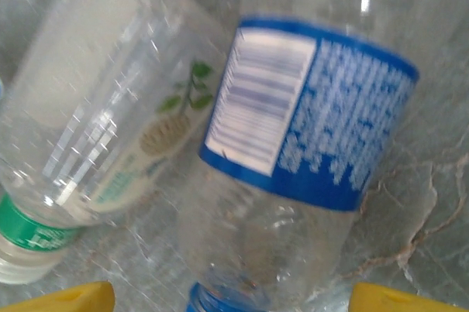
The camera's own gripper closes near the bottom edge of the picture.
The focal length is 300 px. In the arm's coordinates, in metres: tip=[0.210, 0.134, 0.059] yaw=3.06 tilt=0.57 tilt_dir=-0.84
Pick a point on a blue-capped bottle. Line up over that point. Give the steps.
Blue-capped bottle: at (317, 88)
Spot straight below the gripper: (233, 297)
Error right in the image ≈ 0.025 m
Error up in the image ≈ 0.058 m
Image right, in the arm's axes = (cos(yaw), sin(yaw)) = (cos(3.06), sin(3.06)) = (-0.997, 0.082)
Image up, in the arm's axes = (-sin(yaw), cos(yaw)) = (-0.082, -0.997)
Move = error right * image right + error up * image up = 0.025 * (-0.997, 0.082) + 0.058 * (-0.082, -0.997) = (-0.030, -0.056) m
Target = tip + move = (0.210, 0.134) + (-0.030, -0.056) = (0.180, 0.078) m
Length of the move = sqrt((-0.030)^2 + (-0.056)^2) = 0.064 m
Lined up to begin with (within 0.02 m)? 0.064 >= 0.02, so no
